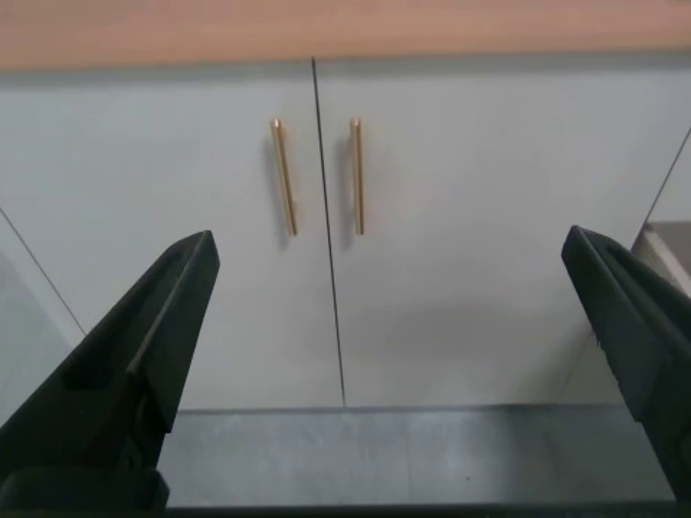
> Work out how far the cabinet doors located at x=317, y=216 is from the camera's viewpoint.
598 mm
> Estimate the real-world distance between the cabinet doors located at x=317, y=216 and pixel x=622, y=212.
393 mm
> Range to pixel x=651, y=209?
588 mm
> If you measured from the camera, would pixel x=435, y=120 or pixel x=138, y=239 be closer?
pixel x=435, y=120
> quick q: pixel x=622, y=212 under 400 mm from the cam?
nope
